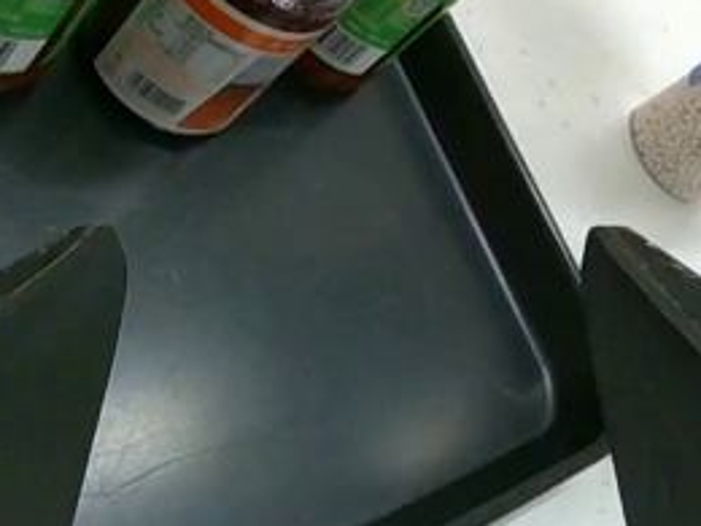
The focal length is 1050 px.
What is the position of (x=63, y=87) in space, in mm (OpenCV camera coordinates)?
(-90, -55, 328)

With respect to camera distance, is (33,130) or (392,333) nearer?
(33,130)

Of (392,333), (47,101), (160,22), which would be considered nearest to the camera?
(160,22)

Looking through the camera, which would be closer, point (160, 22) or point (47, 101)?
point (160, 22)

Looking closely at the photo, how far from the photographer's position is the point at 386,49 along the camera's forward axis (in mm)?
376

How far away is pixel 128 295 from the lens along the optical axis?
1.025 feet

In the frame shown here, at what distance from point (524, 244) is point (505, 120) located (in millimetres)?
76

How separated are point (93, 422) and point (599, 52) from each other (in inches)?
17.58

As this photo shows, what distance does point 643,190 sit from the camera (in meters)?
0.502

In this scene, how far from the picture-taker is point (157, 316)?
315mm

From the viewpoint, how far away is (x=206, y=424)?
0.309 m

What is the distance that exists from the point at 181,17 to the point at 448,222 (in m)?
0.151

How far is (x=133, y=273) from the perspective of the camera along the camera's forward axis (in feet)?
1.037

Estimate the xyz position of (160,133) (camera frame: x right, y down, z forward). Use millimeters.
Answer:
(-62, -43, 344)

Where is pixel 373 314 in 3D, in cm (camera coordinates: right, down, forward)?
(0.8, 1.7, 36.6)

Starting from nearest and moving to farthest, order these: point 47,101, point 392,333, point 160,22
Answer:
point 160,22, point 47,101, point 392,333

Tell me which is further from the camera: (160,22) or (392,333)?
(392,333)

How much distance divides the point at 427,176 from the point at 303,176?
62 mm

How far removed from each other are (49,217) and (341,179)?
0.115 metres

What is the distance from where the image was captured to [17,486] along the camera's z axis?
114 mm

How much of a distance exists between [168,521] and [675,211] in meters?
0.317

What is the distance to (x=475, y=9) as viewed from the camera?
484 mm

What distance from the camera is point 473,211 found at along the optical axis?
1.369 feet
